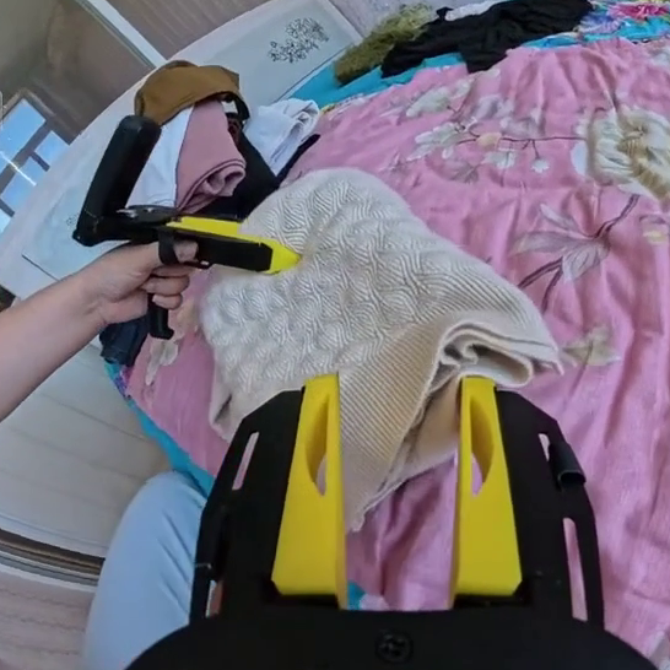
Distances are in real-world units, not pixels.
- point-to-point distance pixel 252,549–pixel 542,211: 267 millimeters
- distance from camera to pixel 506,448: 77 millimeters
- distant one of pixel 252,549, pixel 374,539: Pixel 374,539
- closer to camera (pixel 636,273 vs pixel 450,193): Pixel 636,273
